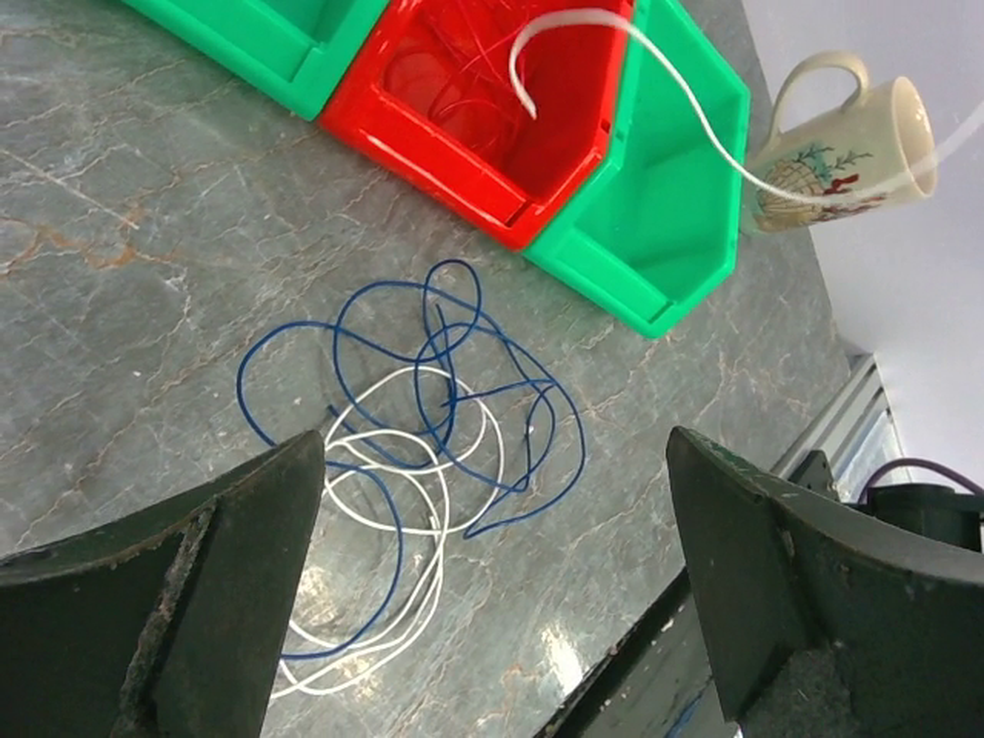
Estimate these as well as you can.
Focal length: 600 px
Suppose the left side of the image were blacked out. Would the cream mug be hidden? No.
Suppose a toy car drives from the cream mug straight to the photo's right side. Does it have to cross the middle of the photo? No.
